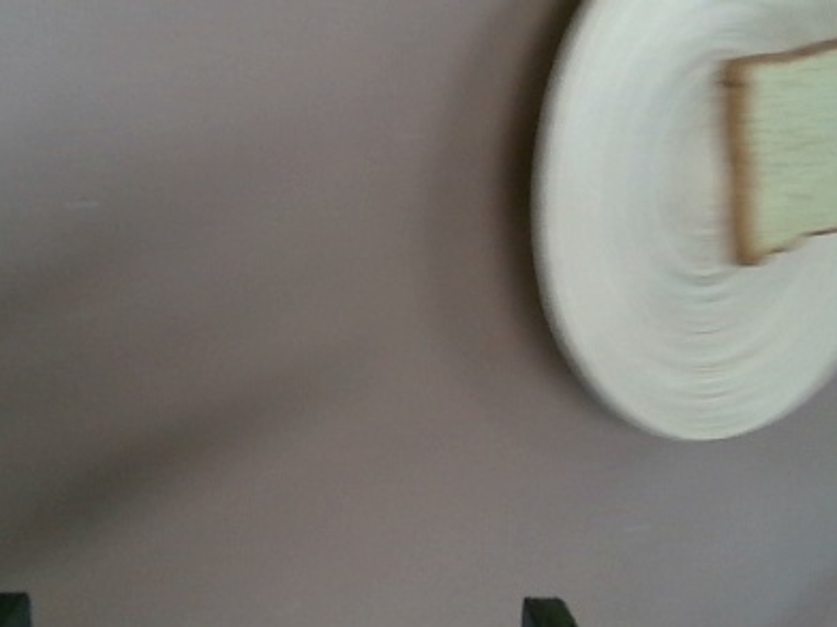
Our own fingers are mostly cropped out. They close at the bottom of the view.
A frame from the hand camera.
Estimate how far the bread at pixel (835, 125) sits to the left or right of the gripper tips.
290 mm right to line up with the bread at pixel (835, 125).

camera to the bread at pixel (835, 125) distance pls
It's roughly 458 mm from the lens.

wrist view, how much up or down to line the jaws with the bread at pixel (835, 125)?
Moving 133 mm up aligns it.

